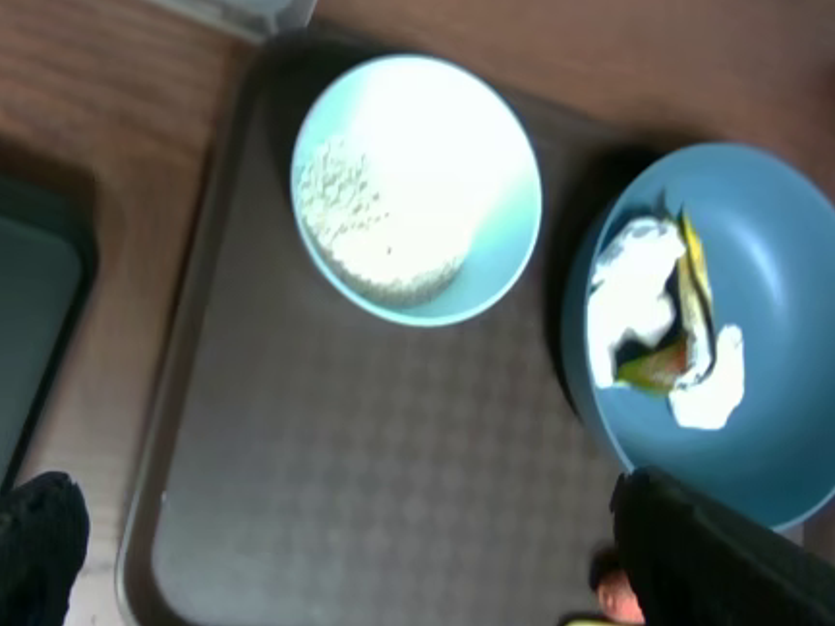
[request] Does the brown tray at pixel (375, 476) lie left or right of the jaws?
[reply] Right.
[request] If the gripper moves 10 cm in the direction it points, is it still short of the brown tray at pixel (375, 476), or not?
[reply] Yes.
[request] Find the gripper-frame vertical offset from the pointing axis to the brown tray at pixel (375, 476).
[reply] Down: 14.7 cm.
